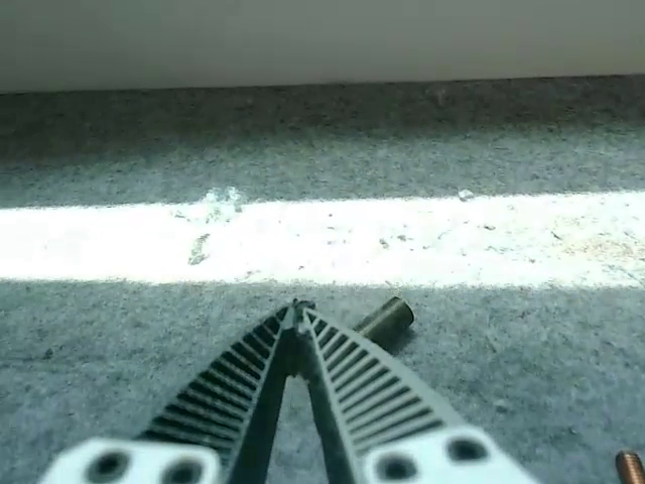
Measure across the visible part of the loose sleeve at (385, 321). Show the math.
True size ≈ 2.0 cm
Endpoints: (375, 311), (400, 336)
Size in the image = sqrt((400 - 375)^2 + (336 - 311)^2) = 35 px
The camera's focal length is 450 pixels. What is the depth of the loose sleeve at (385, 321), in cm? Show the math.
Depth = focal length * true size / size in the image = 450 * 2.0 / 35 = 25.7 cm
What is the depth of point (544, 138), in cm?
37.6
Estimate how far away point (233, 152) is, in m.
0.368
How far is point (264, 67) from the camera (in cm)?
43.5
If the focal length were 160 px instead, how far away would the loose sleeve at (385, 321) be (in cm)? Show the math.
Depth = focal length * true size / size in the image = 160 * 2.0 / 35 = 9.1 cm
